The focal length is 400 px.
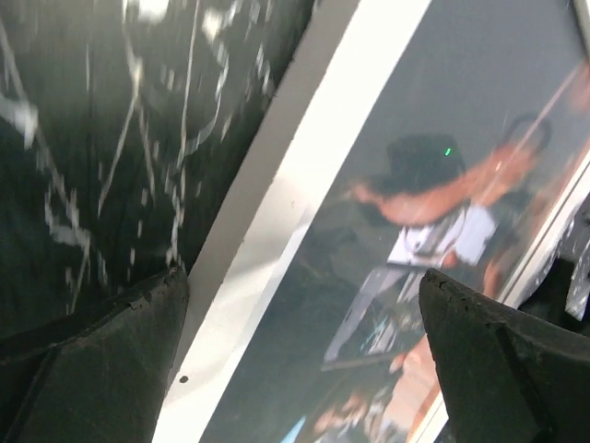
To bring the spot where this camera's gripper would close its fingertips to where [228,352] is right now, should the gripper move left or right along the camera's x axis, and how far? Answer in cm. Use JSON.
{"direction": "left", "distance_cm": 3.0}

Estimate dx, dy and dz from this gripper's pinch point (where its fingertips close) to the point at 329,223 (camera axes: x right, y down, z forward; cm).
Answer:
(1.3, -1.8, 2.9)

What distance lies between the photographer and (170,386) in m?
0.152

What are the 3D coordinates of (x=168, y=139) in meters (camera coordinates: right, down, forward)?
(-0.040, -0.026, 0.127)

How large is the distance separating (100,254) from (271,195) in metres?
0.059

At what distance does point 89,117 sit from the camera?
0.111 metres

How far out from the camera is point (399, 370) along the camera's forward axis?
29.6cm

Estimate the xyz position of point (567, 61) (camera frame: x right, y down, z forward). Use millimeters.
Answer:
(177, -104, 251)

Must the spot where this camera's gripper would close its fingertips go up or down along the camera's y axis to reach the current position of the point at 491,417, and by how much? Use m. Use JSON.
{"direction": "down", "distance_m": 0.025}

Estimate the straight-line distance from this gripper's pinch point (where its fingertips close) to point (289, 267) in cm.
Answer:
2.6

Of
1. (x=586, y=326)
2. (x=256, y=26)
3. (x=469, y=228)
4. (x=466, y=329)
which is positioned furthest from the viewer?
(x=586, y=326)

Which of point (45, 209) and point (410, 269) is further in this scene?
point (410, 269)

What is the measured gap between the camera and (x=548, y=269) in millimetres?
403

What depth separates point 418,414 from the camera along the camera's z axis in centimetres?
36.6

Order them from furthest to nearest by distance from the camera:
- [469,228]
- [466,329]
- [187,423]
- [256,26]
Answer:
[469,228], [187,423], [256,26], [466,329]

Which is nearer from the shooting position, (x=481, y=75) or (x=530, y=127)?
(x=481, y=75)

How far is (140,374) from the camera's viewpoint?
0.108 metres

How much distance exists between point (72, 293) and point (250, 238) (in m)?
0.060

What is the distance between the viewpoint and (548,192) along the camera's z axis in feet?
1.068

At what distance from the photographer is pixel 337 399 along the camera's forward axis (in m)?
0.258

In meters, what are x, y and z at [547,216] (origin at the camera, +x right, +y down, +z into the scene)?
(0.225, -0.004, 0.345)

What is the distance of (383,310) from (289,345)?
0.070 meters

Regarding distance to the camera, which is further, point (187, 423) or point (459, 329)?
point (187, 423)

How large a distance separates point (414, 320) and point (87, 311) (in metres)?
0.225

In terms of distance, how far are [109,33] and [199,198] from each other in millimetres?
57

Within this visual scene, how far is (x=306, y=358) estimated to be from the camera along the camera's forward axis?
8.43 inches

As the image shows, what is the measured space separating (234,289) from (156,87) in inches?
2.96
